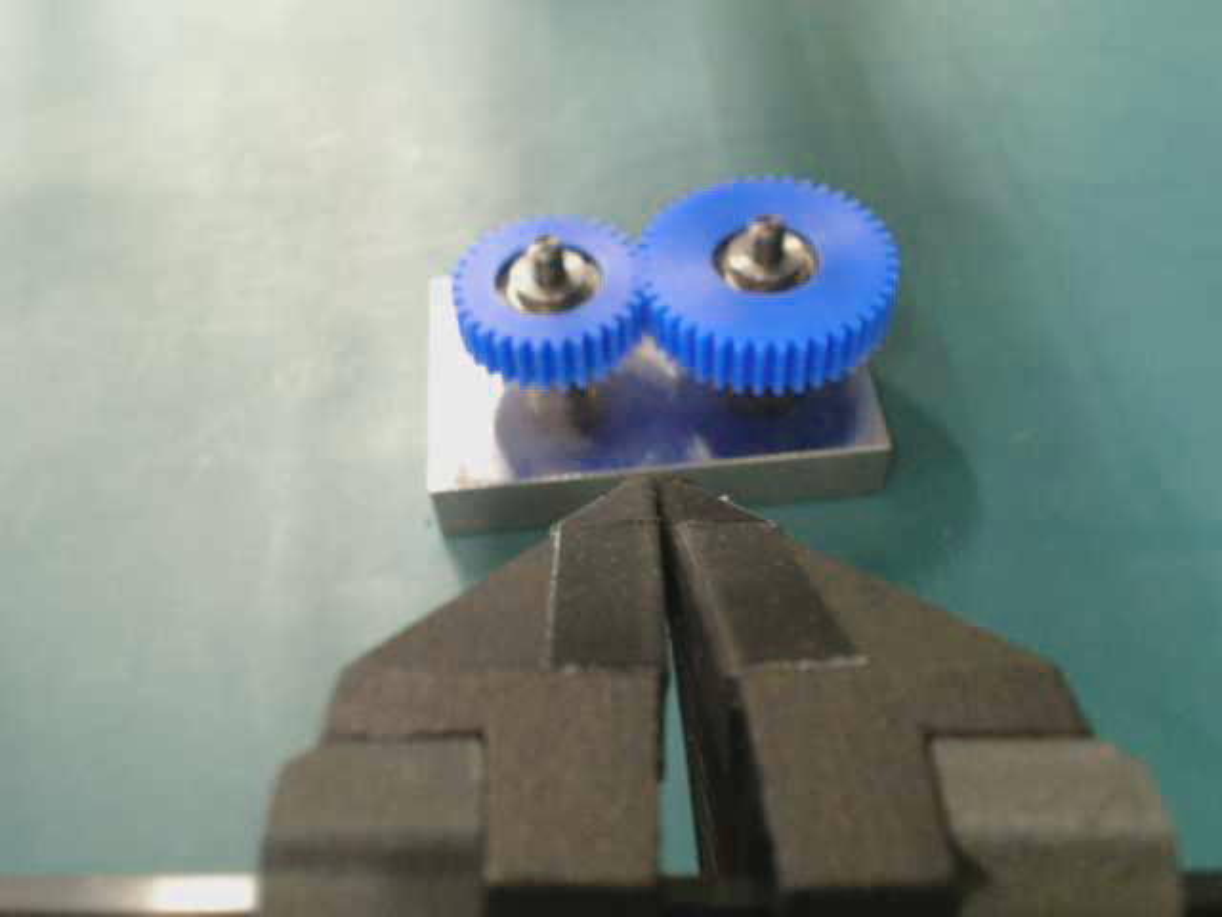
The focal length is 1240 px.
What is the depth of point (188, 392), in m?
0.460
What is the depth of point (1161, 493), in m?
0.410
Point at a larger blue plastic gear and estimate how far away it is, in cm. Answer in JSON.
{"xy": [799, 339], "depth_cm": 37.0}
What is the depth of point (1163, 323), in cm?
45.8
